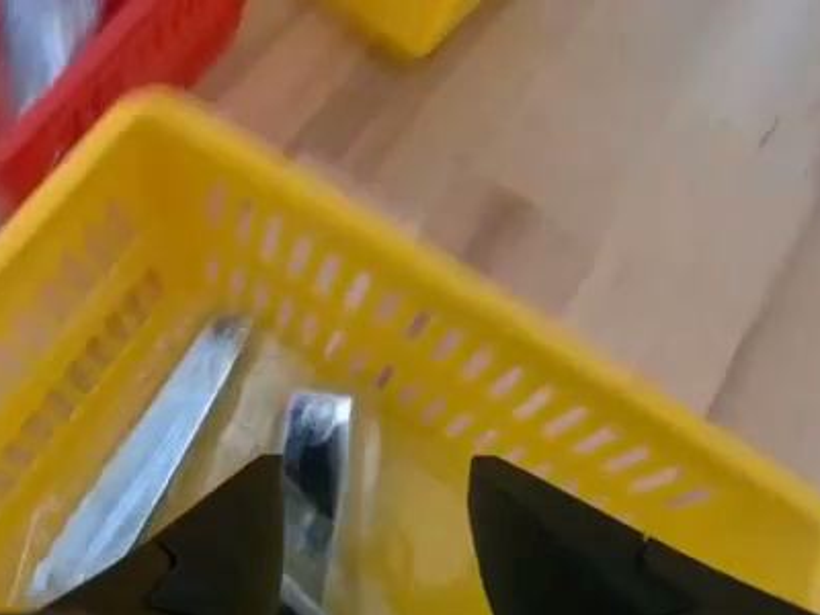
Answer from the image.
Is the gripper located left or right of the yellow basket seen at (x=177, y=232) in the camera view? right
Straight-line check: does the red basket seen at (x=158, y=42) lie within 54 mm of the fingertips? no
Down or up in the picture: which way must the red basket seen at (x=158, y=42) go to end up at the yellow basket seen at (x=177, y=232)? down
